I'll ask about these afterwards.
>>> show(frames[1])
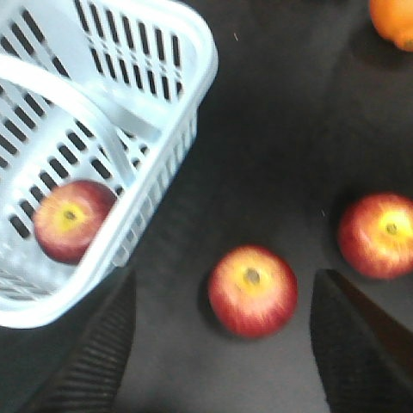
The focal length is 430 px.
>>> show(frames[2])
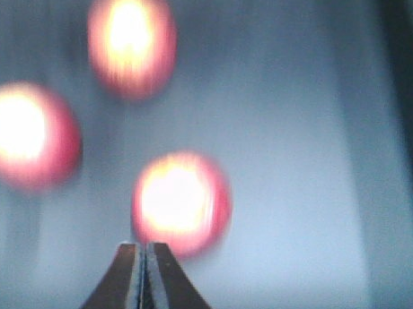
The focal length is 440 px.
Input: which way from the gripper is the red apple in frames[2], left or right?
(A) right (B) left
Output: (B)
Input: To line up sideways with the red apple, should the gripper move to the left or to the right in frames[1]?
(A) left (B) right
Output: (B)
